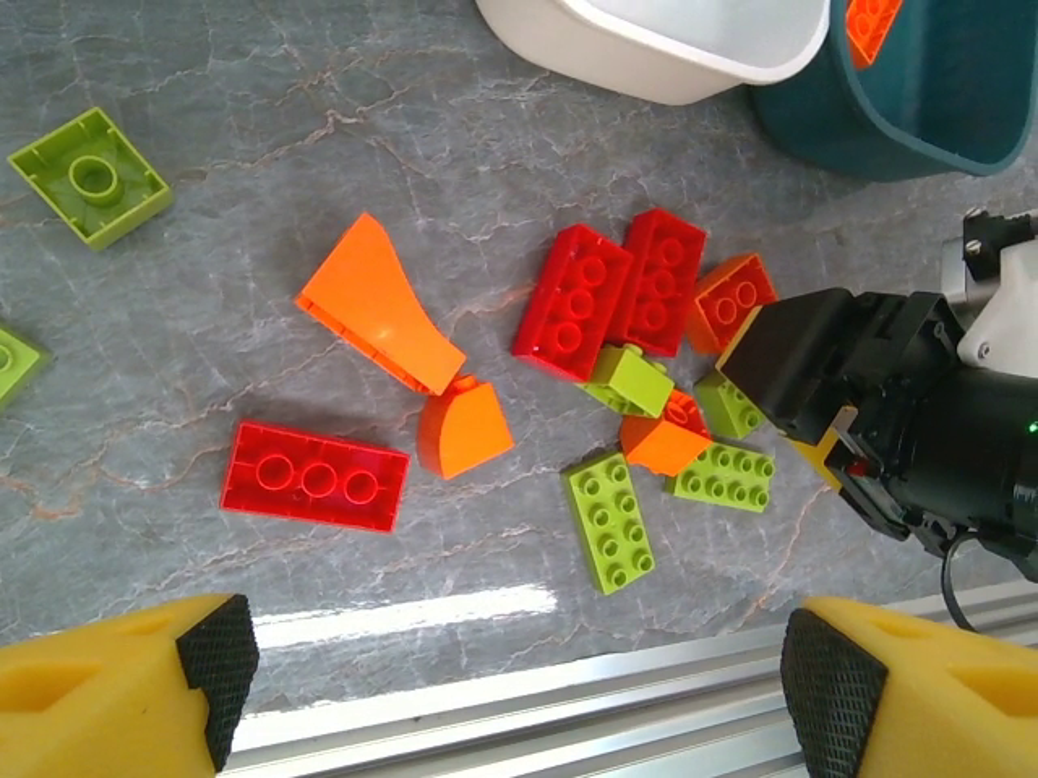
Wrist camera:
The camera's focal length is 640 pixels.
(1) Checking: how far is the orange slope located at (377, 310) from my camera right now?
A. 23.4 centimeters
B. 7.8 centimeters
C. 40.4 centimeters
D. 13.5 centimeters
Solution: A.
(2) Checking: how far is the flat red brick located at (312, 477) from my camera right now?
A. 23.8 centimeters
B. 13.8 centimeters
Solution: A.
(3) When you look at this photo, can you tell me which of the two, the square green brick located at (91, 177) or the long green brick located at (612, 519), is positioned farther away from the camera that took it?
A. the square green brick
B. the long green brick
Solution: B.
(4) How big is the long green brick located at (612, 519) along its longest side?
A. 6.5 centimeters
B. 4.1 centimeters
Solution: A.
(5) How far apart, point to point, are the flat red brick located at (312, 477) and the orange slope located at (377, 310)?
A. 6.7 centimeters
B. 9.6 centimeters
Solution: A.
